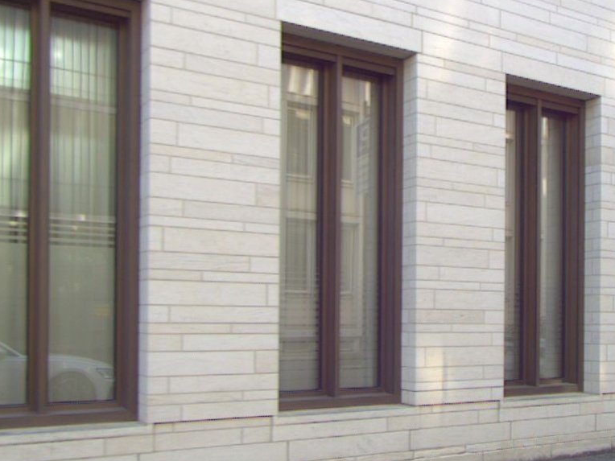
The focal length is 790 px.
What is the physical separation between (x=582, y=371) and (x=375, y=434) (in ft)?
9.15

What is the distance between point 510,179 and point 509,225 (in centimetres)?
50

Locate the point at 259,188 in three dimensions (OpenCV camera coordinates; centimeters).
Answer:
(-36, -30, 627)

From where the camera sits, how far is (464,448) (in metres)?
7.13

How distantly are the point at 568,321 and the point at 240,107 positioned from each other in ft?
14.0

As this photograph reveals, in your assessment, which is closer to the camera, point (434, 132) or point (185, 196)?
point (185, 196)

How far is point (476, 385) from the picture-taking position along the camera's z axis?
23.7ft

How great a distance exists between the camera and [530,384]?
25.5 feet

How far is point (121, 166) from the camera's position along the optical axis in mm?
6074

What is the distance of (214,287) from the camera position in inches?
239

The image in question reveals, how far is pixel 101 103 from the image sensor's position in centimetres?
639

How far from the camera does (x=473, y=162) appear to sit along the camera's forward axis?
291 inches

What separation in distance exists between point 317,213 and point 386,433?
1.93 meters

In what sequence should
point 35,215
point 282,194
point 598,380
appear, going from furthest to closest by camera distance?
point 598,380 → point 282,194 → point 35,215

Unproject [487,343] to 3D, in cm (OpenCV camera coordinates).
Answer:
(171, 102, 736)

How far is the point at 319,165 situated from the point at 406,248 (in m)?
1.04

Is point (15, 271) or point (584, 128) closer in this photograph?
point (15, 271)

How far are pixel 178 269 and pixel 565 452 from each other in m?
4.32

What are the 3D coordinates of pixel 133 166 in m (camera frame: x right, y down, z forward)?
(-1.26, -0.44, 5.98)

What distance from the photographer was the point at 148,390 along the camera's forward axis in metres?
5.76

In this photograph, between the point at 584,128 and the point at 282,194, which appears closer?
the point at 282,194

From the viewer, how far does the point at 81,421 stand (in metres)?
5.50

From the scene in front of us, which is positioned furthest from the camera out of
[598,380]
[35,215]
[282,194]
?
[598,380]
